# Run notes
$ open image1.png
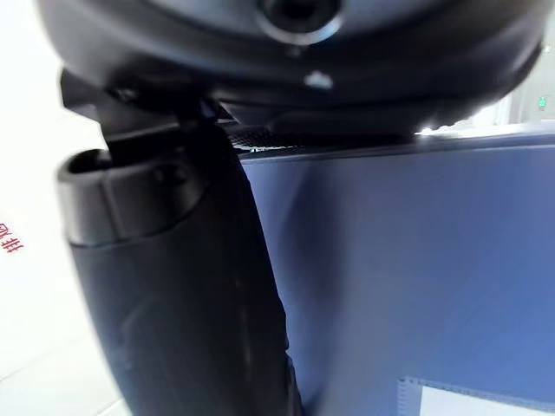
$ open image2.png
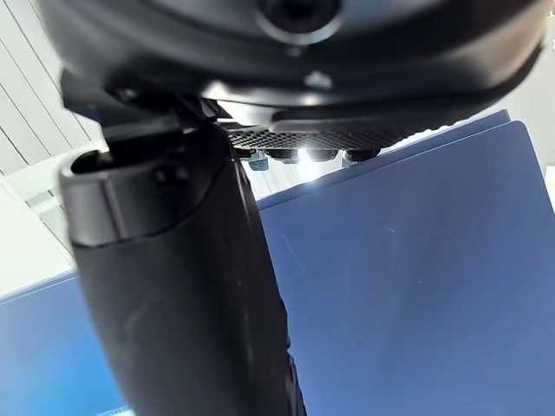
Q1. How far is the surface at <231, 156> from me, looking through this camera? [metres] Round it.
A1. 0.06

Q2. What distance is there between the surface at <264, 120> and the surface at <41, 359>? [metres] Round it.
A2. 0.18

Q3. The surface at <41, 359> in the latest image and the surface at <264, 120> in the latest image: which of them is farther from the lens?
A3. surface at <41, 359> in the latest image

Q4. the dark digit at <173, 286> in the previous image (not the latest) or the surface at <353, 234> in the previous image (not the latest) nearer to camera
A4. dark digit at <173, 286> in the previous image (not the latest)

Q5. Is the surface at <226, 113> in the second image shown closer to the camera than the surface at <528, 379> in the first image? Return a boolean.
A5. true

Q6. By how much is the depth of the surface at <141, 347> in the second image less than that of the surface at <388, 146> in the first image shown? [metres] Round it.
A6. 0.03

